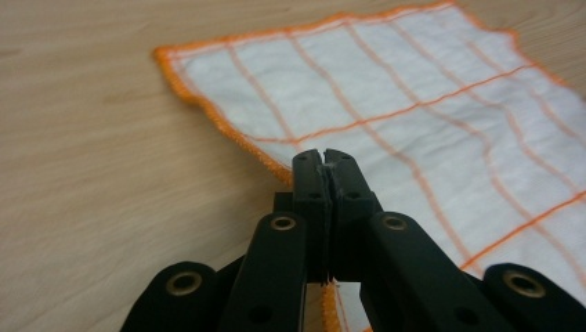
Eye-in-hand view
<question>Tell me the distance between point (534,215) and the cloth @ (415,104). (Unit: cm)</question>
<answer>8.8 cm.</answer>
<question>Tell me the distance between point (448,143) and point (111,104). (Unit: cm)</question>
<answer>18.9 cm.</answer>
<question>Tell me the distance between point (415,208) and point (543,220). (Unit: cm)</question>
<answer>7.0 cm.</answer>
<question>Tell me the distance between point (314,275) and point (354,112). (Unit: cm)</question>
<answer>11.9 cm.</answer>
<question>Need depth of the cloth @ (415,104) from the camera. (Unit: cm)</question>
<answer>19.1 cm.</answer>
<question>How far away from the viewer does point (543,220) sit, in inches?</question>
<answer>6.1 in.</answer>
